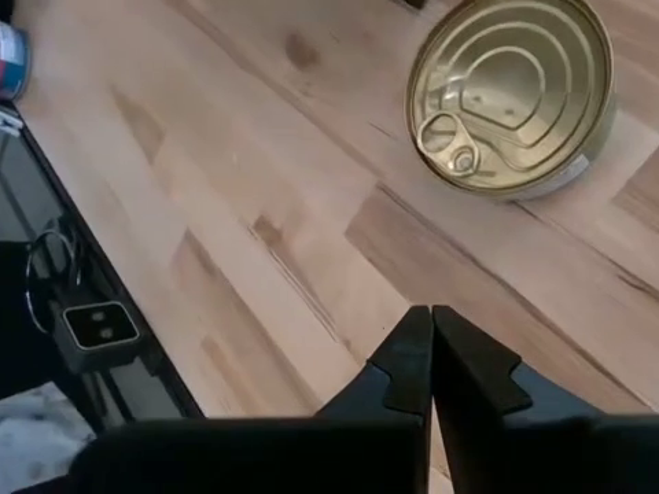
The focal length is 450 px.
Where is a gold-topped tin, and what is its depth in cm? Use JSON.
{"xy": [511, 93], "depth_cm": 17.9}
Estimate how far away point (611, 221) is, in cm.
18.8
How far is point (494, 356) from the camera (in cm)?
7.7
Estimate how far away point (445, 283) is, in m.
0.23
